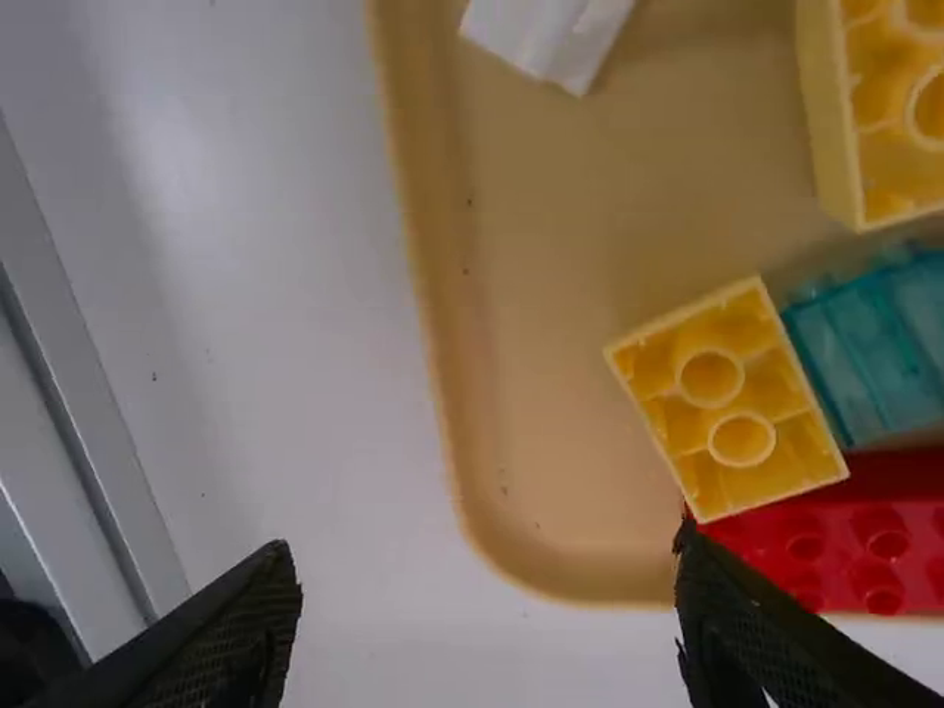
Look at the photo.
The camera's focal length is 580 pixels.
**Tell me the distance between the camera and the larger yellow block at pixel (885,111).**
Depth: 0.09 m.

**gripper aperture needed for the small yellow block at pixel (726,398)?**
Somewhere near 0.03 m.

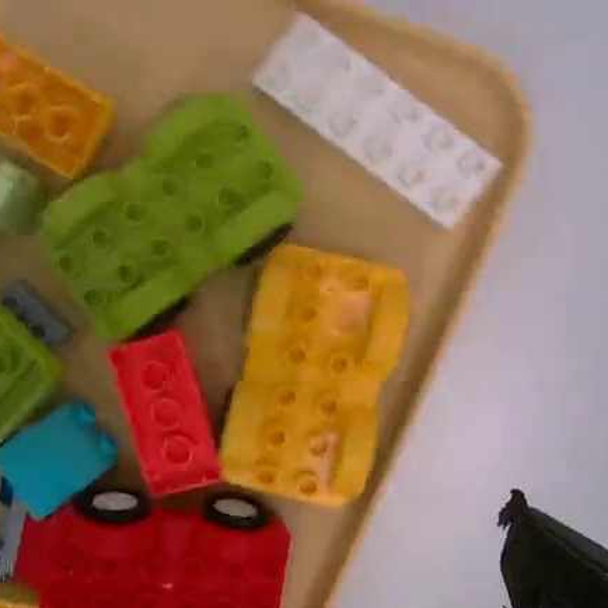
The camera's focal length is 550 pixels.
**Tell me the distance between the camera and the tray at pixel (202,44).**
Depth: 0.22 m.

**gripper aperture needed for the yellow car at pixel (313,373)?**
Somewhere near 0.05 m.

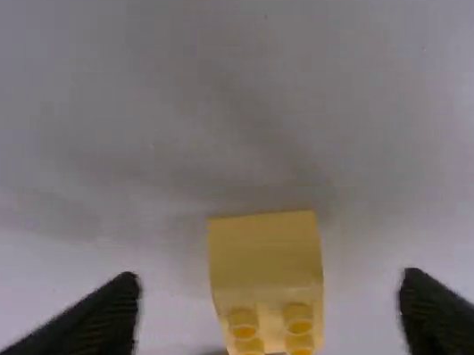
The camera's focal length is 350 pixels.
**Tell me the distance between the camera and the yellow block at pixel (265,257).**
Depth: 0.09 m.

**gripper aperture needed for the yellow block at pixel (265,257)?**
Somewhere near 0.03 m.

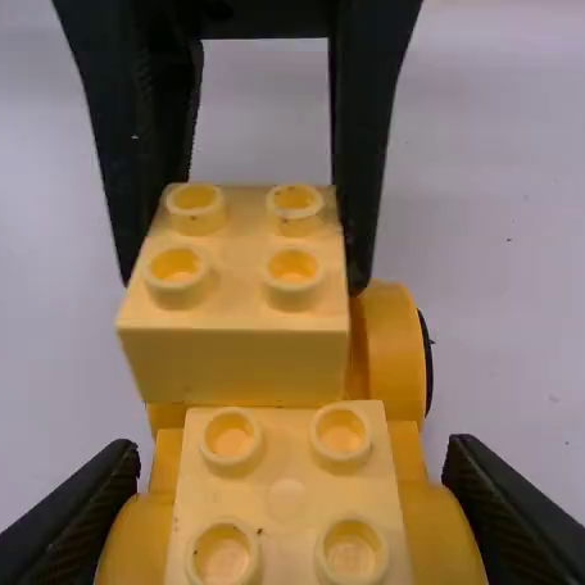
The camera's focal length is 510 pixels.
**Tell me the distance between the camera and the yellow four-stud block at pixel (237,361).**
Depth: 0.07 m.

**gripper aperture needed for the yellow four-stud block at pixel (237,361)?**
Somewhere near 0.03 m.

